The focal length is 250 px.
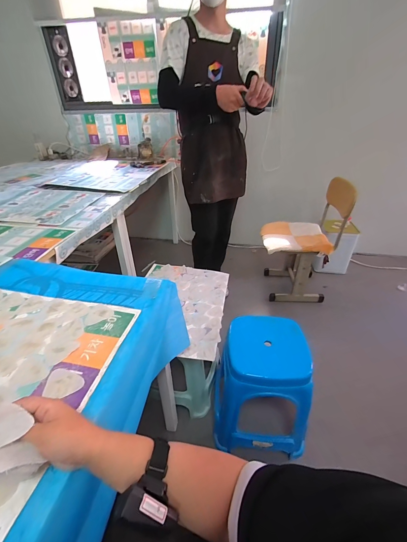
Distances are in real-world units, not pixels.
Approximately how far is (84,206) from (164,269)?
18.01 inches

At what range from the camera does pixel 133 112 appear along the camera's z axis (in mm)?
1849

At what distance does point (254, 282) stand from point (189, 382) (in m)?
0.998

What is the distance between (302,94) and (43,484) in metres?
1.999

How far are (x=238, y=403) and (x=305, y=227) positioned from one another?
118.2 cm

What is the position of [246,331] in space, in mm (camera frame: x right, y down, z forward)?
(155, 220, 923)

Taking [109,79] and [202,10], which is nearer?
[202,10]

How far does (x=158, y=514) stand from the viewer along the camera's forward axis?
291 millimetres

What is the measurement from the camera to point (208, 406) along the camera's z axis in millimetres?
1111

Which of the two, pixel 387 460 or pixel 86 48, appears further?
pixel 86 48

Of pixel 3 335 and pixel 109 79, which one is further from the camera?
pixel 109 79

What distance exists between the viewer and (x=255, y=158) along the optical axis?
6.349 ft

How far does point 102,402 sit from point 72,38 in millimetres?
2254

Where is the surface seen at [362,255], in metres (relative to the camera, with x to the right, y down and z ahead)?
(1.364, -0.130, 2.183)

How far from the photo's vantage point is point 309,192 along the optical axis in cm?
196.9

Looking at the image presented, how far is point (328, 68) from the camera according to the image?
134.4cm

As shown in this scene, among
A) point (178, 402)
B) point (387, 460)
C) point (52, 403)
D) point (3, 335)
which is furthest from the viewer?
point (387, 460)

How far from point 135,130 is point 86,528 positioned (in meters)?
2.122

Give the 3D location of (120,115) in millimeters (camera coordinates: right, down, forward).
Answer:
(-613, -1152, 1882)

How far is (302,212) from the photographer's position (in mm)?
2096

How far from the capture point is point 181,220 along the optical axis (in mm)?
2256

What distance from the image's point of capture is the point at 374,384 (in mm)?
1330

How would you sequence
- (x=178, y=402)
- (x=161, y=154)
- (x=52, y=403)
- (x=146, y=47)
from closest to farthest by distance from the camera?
(x=52, y=403) < (x=178, y=402) < (x=146, y=47) < (x=161, y=154)
